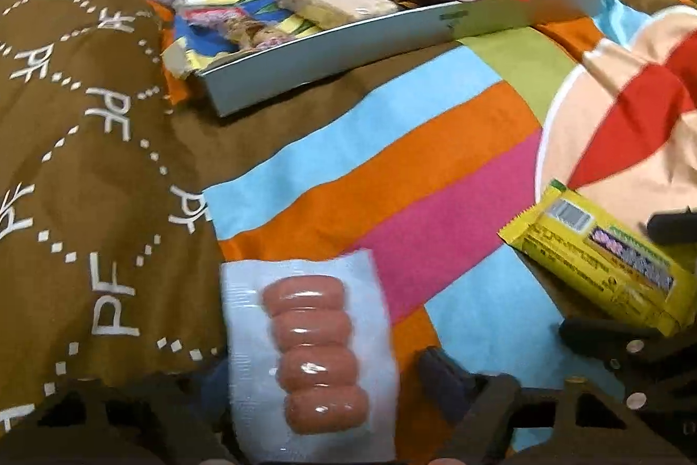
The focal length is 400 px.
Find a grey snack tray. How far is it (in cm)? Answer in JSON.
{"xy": [244, 81], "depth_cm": 21.4}
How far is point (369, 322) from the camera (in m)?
0.150
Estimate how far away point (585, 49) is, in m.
0.227
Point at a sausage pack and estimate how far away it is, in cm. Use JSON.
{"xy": [315, 372], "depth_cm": 13.0}
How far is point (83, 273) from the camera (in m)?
0.131
